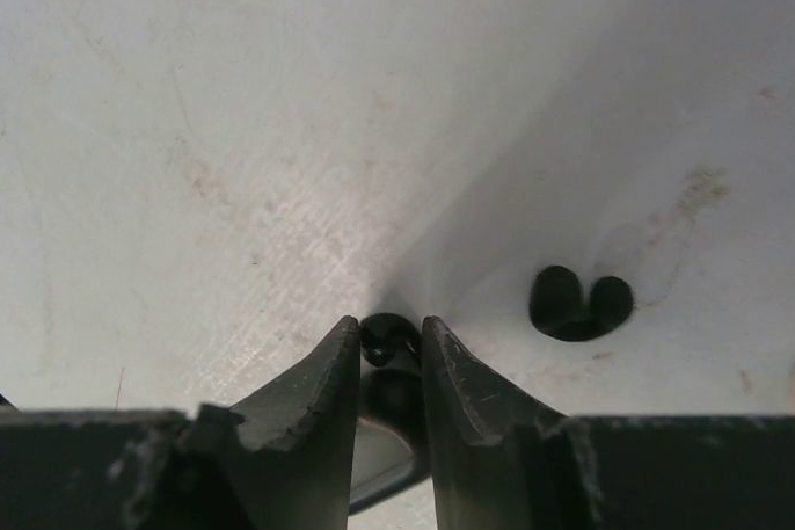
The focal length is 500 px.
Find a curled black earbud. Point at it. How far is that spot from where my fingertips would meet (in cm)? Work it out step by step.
Where the fingertips would meet: at (388, 327), depth ≈ 14.9 cm
Curled black earbud: at (569, 321), depth ≈ 13.5 cm
Ahead = object depth - fingertip depth = 13.5 - 14.9 = -1.4 cm
Right of the fingertips ≈ 4.9 cm
Down from the fingertips ≈ -0.3 cm
Distance = √(ahead² + right² + down²) = √((-1.4)² + 4.9² + (-0.3)²) = 5.1 cm
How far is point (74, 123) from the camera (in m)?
0.166
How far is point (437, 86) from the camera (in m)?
0.131
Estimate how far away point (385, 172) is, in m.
0.143
